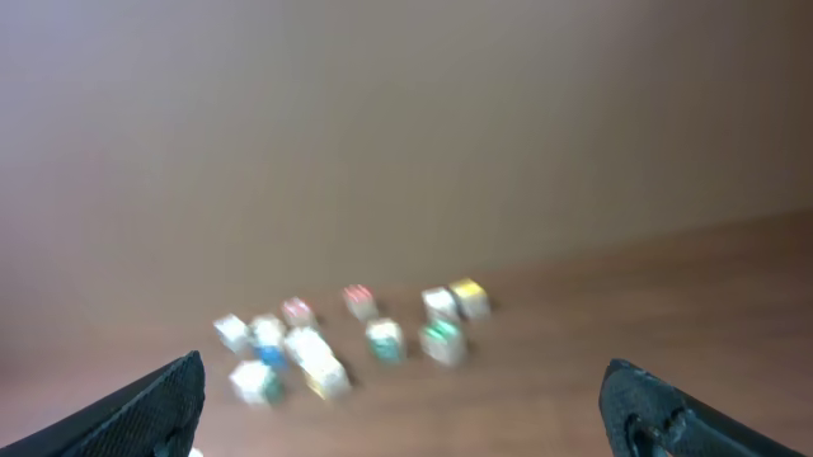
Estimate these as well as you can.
[INFO] remaining TCP advance to the green-faced cube near (x=441, y=335): 0.282 metres
[INFO] lateral move to align with the green-faced cube near (x=441, y=335): 0.040 metres right
